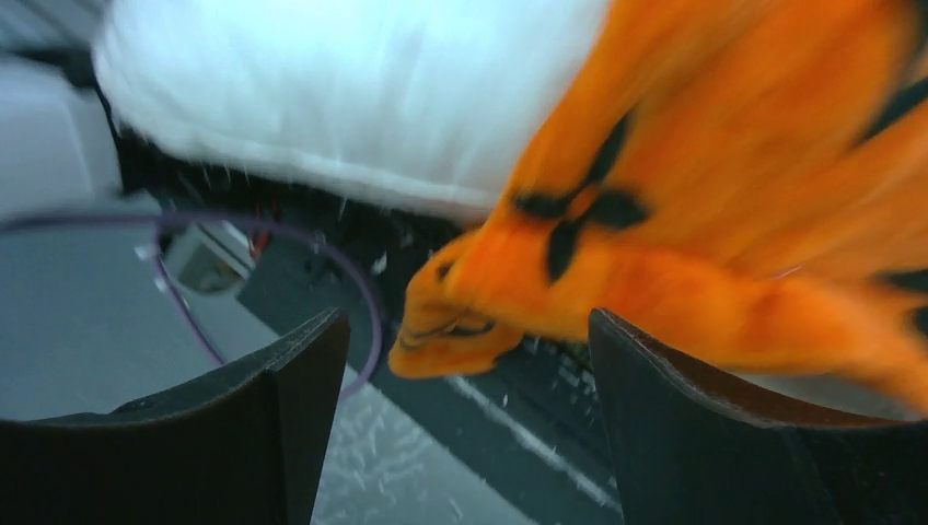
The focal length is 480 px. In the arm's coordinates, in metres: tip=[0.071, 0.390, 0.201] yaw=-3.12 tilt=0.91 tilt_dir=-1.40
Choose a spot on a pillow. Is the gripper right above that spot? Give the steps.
Pillow: pixel (361, 88)
Where the gripper would land: (521, 291)
Error right in the image ≈ -0.039 m
Error up in the image ≈ 0.079 m
Image right, in the arm's axes = (cos(yaw), sin(yaw)) = (cos(-3.12), sin(-3.12)) = (-1.000, -0.022)
Image up, in the arm's axes = (-sin(yaw), cos(yaw)) = (0.022, -1.000)
Move = error right × image right + error up × image up = -0.039 × (-1.000, -0.022) + 0.079 × (0.022, -1.000) = (0.041, -0.078) m
New position = tip + move = (0.071, 0.390) + (0.041, -0.078) = (0.112, 0.312) m
Distance to move = √(0.041² + (-0.078)²) = 0.088 m
Lined up (within 0.02 m)? 0.088 ≥ 0.02, so no
